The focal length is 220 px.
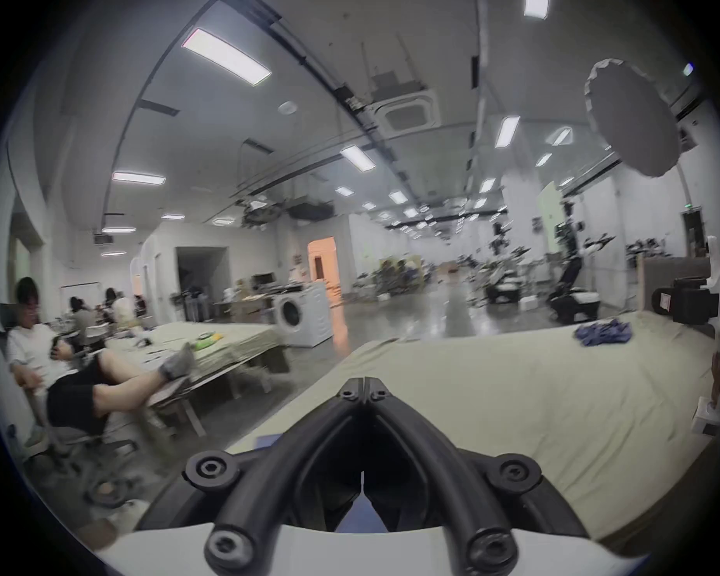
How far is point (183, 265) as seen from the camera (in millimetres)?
5700

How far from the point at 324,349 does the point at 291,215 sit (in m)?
5.734

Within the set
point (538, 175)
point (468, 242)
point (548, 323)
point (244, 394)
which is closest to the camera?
point (244, 394)

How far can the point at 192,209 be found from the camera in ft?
19.943

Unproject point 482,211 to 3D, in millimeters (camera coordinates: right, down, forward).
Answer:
(4769, -2971, 7417)

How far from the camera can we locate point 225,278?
621.5cm

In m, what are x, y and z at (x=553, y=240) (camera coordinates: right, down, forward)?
(3.691, -0.908, 3.086)

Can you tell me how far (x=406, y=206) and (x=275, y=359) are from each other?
7.917 m

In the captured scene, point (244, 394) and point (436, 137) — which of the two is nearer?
point (244, 394)

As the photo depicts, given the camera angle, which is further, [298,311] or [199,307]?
[199,307]

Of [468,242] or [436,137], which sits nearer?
[436,137]

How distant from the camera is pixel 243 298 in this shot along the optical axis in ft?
9.738

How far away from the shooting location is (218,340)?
1271mm

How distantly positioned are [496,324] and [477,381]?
2.443 meters

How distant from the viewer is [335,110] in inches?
168.14

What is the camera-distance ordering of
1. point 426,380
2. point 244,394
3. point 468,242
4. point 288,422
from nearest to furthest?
point 288,422 < point 426,380 < point 244,394 < point 468,242

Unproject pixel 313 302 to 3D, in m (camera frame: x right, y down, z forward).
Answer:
(-0.605, 0.195, 2.832)

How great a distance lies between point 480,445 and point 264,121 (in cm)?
653.6

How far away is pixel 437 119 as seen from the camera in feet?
9.085

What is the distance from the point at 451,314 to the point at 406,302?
1792mm

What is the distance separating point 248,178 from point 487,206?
29.574 feet

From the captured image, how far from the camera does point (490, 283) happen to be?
3788mm

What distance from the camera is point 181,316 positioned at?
455.3 centimetres
